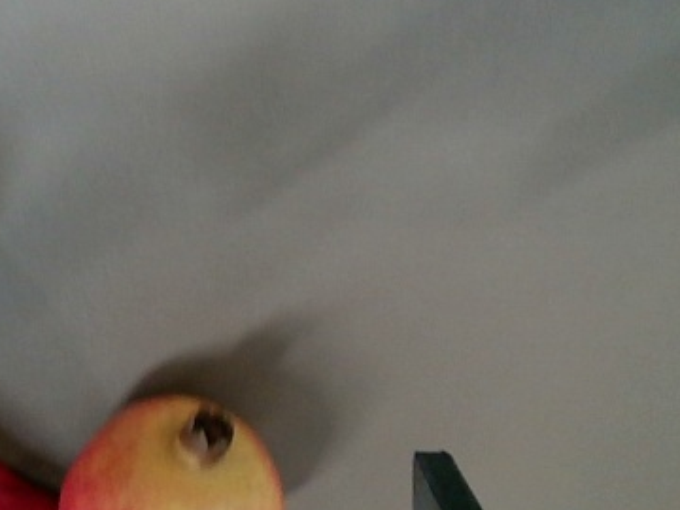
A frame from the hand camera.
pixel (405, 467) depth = 300 millimeters
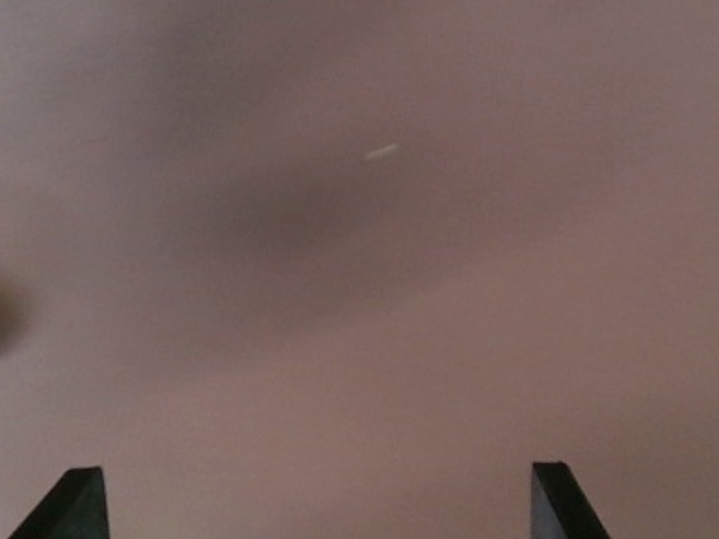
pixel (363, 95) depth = 297 millimeters
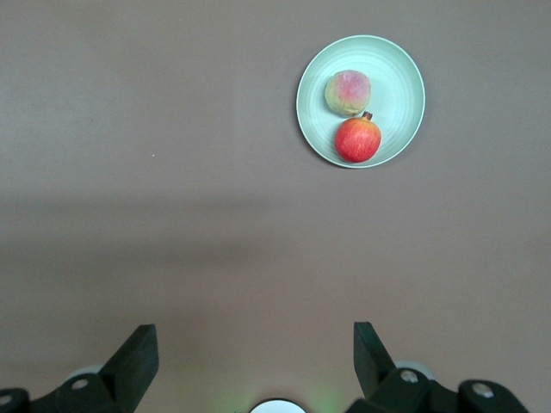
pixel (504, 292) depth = 659 millimeters
